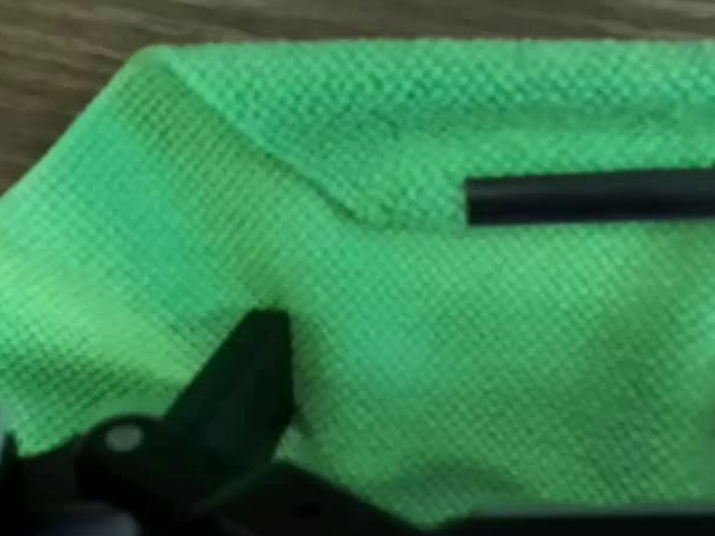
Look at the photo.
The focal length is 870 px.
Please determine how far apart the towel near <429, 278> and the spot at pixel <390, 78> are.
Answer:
Approximately 1.4 inches.
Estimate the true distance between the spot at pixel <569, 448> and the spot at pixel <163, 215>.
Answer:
I get 3.2 inches.
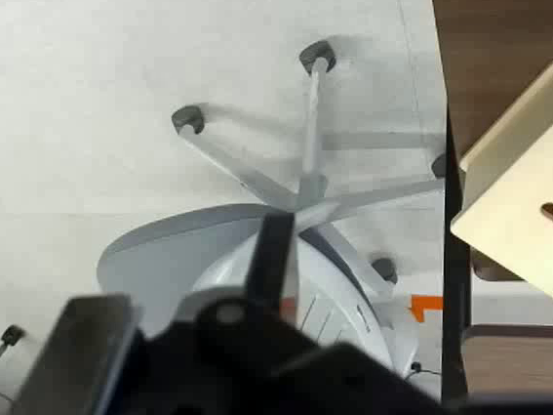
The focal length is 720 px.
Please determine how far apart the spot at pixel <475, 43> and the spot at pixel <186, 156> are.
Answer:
Approximately 52.6 inches.
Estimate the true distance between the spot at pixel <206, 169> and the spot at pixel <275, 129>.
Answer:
I get 10.1 inches.
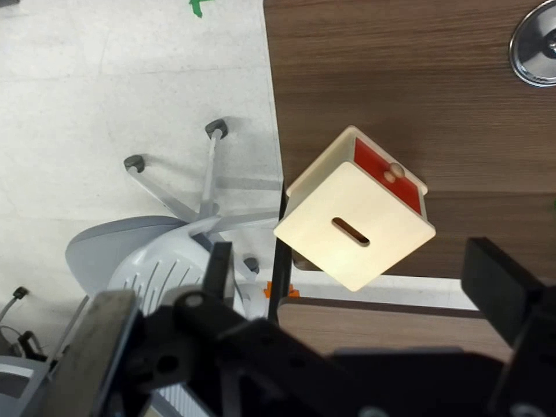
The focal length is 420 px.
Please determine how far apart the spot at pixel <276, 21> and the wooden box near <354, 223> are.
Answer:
Approximately 11.1 inches.
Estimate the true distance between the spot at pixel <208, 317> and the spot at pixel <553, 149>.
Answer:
I get 23.4 inches.
